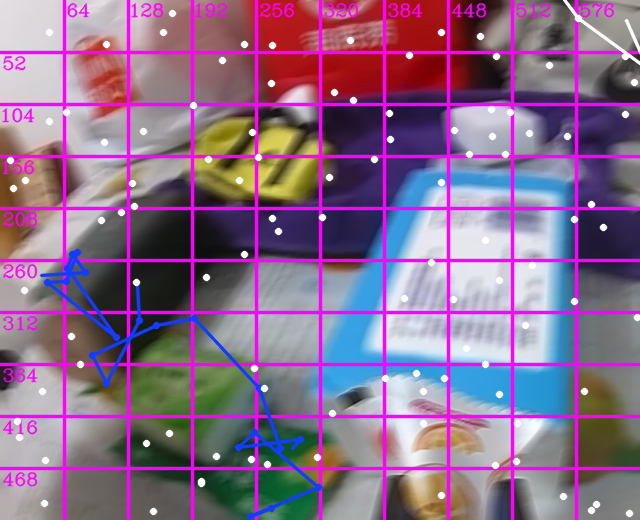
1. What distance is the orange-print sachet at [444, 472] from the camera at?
0.101 metres
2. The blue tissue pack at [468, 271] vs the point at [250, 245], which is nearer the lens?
the blue tissue pack at [468, 271]
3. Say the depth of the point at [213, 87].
0.556 metres
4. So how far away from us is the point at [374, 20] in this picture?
0.473 metres
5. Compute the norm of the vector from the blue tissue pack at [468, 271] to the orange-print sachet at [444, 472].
0.105 metres
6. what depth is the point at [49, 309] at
0.247 metres
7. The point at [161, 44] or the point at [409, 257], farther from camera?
the point at [161, 44]
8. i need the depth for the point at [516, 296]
0.174 metres
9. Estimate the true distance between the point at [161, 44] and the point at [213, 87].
0.088 metres
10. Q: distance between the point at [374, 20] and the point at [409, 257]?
0.365 metres
